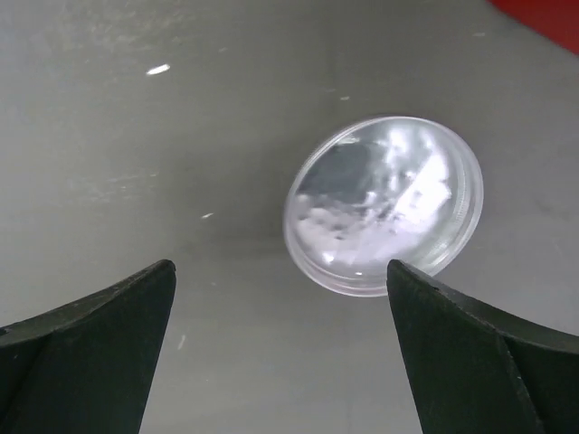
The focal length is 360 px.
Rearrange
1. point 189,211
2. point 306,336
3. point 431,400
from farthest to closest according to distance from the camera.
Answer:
point 306,336, point 189,211, point 431,400

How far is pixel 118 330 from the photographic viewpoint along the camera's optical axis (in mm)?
95

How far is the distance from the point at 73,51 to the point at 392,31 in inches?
4.53

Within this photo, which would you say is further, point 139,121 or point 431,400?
point 139,121

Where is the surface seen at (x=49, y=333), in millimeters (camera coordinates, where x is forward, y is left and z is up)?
(69, 48, -22)

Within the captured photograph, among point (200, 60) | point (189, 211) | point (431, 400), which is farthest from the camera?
point (189, 211)

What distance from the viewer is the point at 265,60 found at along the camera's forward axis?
13.1cm

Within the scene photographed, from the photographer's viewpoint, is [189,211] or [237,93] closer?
[237,93]

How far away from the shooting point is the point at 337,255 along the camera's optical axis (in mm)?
174

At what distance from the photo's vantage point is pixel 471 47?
0.136m

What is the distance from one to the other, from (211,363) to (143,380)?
0.095m

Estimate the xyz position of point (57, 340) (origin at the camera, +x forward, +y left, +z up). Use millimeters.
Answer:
(70, 46, -24)

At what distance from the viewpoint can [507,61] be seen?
0.459ft

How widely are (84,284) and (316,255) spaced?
4.41 inches

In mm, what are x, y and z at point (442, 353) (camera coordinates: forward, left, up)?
(95, -41, -36)

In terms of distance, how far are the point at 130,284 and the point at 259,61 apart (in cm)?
9.0

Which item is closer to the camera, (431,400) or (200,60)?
(431,400)

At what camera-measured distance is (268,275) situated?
6.93 inches

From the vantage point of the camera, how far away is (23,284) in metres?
0.165

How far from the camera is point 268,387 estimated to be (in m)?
0.215

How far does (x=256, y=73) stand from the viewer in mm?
133

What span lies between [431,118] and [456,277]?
8.9cm

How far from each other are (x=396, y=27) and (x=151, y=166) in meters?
0.110
